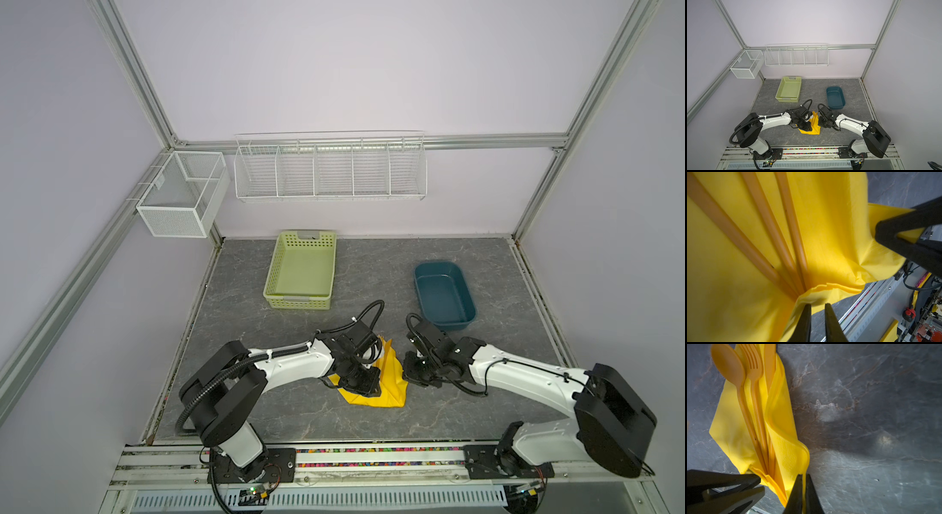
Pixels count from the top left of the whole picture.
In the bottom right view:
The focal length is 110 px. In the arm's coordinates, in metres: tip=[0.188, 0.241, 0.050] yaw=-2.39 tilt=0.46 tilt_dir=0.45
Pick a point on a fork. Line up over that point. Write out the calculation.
Fork: pixel (750, 357)
Where the gripper would land: (816, 453)
Offset right in the image ≈ -0.077 m
Offset up in the image ≈ 0.096 m
Image right, in the arm's axes = (cos(yaw), sin(yaw)) = (cos(-2.39), sin(-2.39)) = (-0.731, -0.683)
Image up, in the arm's axes = (-sin(yaw), cos(yaw)) = (0.683, -0.731)
Move = offset right · image right + offset up · image up = -0.077 · (-0.731, -0.683) + 0.096 · (0.683, -0.731) = (0.122, -0.018) m
Target = tip + move = (0.188, 0.241) + (0.122, -0.018) = (0.310, 0.223) m
Length of the move = √(0.122² + (-0.018)²) = 0.123 m
Already lined up (within 0.02 m)? 0.123 ≥ 0.02, so no
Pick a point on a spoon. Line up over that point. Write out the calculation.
Spoon: pixel (728, 364)
Where the gripper would land: (816, 453)
Offset right in the image ≈ -0.109 m
Offset up in the image ≈ 0.092 m
Image right, in the arm's axes = (cos(yaw), sin(yaw)) = (cos(-2.39), sin(-2.39)) = (-0.731, -0.683)
Image up, in the arm's axes = (-sin(yaw), cos(yaw)) = (0.683, -0.731)
Move = offset right · image right + offset up · image up = -0.109 · (-0.731, -0.683) + 0.092 · (0.683, -0.731) = (0.143, 0.007) m
Target = tip + move = (0.188, 0.241) + (0.143, 0.007) = (0.331, 0.248) m
Length of the move = √(0.143² + 0.007²) = 0.143 m
Already lined up (within 0.02 m)? 0.143 ≥ 0.02, so no
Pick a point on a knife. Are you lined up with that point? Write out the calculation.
Knife: pixel (770, 354)
Where the gripper would land: (816, 453)
Offset right in the image ≈ -0.051 m
Offset up in the image ≈ 0.098 m
Image right, in the arm's axes = (cos(yaw), sin(yaw)) = (cos(-2.39), sin(-2.39)) = (-0.731, -0.683)
Image up, in the arm's axes = (-sin(yaw), cos(yaw)) = (0.683, -0.731)
Move = offset right · image right + offset up · image up = -0.051 · (-0.731, -0.683) + 0.098 · (0.683, -0.731) = (0.104, -0.037) m
Target = tip + move = (0.188, 0.241) + (0.104, -0.037) = (0.292, 0.204) m
Length of the move = √(0.104² + (-0.037)²) = 0.110 m
Lined up (within 0.02 m)? 0.110 ≥ 0.02, so no
